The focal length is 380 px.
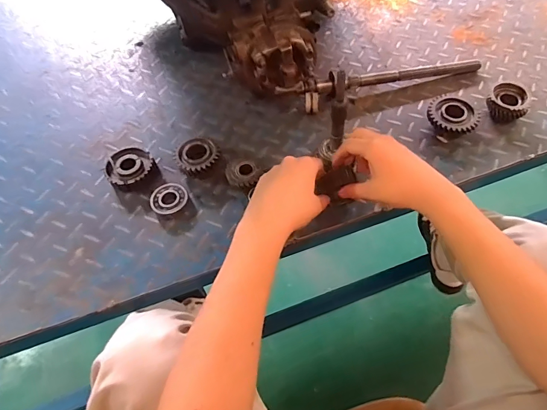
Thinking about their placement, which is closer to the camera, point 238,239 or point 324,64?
point 238,239

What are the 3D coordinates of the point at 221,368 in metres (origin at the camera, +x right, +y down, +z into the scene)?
(-0.042, 0.138, 0.326)

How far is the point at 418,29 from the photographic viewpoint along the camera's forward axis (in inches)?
27.96

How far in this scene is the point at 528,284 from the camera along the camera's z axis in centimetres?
35.9

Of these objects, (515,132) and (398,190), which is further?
(515,132)

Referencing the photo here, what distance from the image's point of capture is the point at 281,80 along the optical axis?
0.587 metres

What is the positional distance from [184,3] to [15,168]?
1.185 ft

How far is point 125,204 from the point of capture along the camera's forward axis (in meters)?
0.565

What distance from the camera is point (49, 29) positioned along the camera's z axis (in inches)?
31.65

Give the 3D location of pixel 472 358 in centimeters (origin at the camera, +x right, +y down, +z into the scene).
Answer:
(24.8, 19.0, 44.1)

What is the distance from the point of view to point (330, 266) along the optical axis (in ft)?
3.775

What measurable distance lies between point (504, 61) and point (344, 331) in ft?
2.700

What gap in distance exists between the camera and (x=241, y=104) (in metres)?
0.650

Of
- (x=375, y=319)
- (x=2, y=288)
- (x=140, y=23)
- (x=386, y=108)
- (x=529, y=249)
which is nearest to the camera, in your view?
(x=529, y=249)

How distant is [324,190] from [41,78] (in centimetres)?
57.2

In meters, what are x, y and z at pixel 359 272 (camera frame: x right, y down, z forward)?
(0.248, 0.192, 1.044)

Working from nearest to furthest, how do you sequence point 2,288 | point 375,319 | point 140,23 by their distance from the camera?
point 2,288 → point 140,23 → point 375,319

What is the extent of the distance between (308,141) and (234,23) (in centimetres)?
22.5

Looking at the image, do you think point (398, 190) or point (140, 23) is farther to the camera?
point (140, 23)

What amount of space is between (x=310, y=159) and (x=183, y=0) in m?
0.347

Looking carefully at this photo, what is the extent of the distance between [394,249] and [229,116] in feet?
2.065

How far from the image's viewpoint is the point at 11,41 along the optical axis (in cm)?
78.9

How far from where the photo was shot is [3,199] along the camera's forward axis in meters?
0.589
